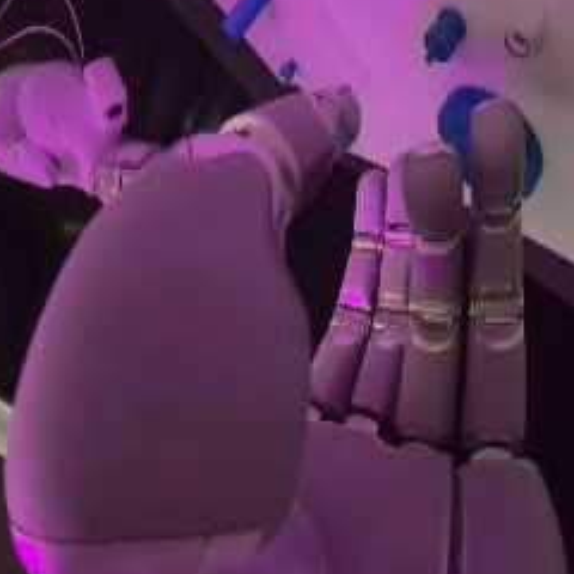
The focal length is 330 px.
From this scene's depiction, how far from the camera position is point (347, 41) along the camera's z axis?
0.585 ft

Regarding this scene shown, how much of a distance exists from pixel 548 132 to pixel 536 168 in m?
0.02

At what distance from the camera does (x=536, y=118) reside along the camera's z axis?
0.11 m

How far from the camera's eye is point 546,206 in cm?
14.6

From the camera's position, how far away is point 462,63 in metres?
0.12

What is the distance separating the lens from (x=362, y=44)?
17.0 cm

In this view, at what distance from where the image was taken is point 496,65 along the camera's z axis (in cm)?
10.5

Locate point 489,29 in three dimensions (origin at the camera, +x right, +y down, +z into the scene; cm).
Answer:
(7.9, -7.6, 9.3)

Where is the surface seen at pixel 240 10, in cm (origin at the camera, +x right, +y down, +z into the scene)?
(-3.0, -14.1, 17.4)

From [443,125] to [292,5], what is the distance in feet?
0.41

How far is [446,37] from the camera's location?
10.5 centimetres

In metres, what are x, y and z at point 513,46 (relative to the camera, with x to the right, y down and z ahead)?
(0.075, -0.060, 0.078)

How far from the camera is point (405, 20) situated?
12.6 centimetres

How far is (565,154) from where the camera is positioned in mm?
107

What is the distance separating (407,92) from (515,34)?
0.353 feet
